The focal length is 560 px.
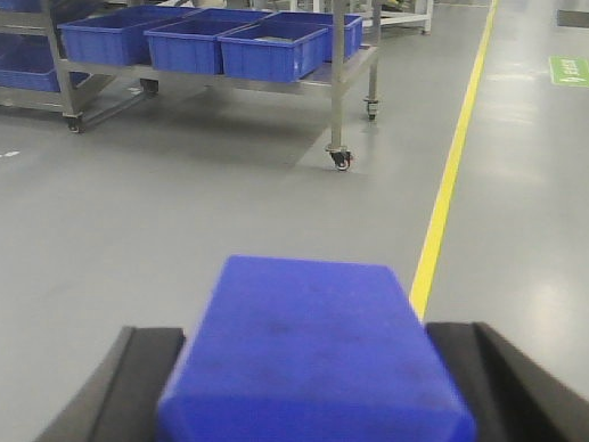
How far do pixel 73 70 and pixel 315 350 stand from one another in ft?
9.44

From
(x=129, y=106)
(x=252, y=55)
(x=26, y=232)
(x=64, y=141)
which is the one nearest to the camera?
(x=26, y=232)

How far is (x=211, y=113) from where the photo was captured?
10.048 ft

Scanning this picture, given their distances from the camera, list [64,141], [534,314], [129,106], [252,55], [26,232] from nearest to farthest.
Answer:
[534,314] → [26,232] → [252,55] → [64,141] → [129,106]

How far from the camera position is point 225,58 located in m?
2.34

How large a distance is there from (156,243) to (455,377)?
76.24 inches

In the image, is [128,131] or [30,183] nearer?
[30,183]

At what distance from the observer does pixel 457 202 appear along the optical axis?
2142mm

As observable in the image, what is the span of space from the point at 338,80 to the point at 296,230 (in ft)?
2.17

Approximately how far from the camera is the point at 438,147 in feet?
8.43

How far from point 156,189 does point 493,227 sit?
1.31 meters

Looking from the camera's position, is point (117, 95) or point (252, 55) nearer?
point (252, 55)

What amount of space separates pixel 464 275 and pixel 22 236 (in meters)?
1.52

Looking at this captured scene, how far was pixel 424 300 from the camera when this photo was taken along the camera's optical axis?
166.1 centimetres

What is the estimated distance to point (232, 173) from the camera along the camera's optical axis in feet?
7.92

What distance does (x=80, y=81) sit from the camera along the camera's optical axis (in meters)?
2.93

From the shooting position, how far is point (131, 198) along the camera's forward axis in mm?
2256

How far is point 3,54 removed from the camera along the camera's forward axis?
3.10 metres

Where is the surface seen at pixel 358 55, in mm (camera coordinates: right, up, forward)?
(301, 785, 2665)

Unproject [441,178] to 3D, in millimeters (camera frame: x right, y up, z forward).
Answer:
(603, 176, 2319)

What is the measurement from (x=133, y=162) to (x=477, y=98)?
73.44 inches

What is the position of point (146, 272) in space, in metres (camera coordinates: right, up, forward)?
(-0.472, -0.165, 1.821)

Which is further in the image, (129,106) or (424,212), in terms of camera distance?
(129,106)
